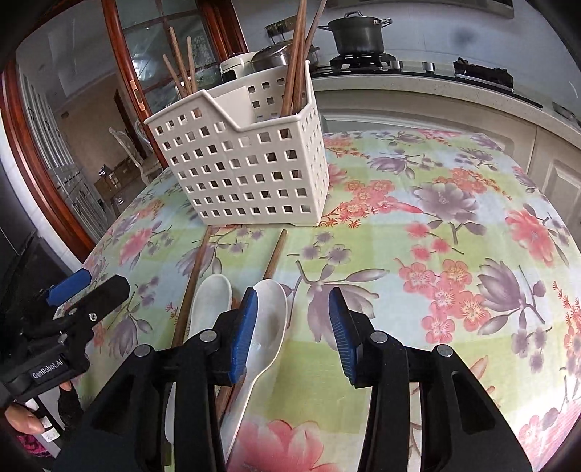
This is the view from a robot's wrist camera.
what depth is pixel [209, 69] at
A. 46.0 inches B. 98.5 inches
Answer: A. 46.0 inches
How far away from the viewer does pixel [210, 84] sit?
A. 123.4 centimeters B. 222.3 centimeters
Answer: A. 123.4 centimeters
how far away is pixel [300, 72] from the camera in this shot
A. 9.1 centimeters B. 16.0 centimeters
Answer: B. 16.0 centimeters
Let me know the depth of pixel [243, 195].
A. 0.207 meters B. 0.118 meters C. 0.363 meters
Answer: A. 0.207 meters
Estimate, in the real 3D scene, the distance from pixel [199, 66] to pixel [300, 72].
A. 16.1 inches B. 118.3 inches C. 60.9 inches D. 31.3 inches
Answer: C. 60.9 inches
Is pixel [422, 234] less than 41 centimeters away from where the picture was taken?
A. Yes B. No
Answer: A. Yes
